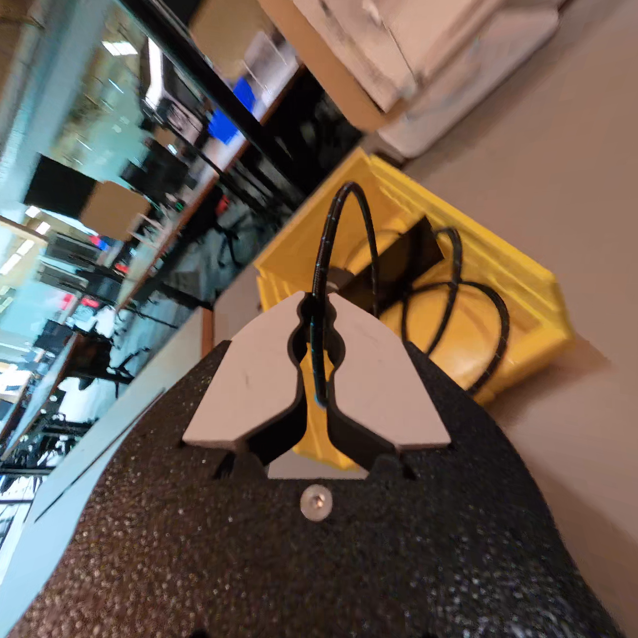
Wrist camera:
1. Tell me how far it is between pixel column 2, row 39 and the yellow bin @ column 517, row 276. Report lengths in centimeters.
707 cm
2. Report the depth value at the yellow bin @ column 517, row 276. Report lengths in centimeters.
18 cm
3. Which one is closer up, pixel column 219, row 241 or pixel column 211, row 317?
Pixel column 211, row 317
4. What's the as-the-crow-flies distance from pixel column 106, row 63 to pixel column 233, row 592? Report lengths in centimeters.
666 cm
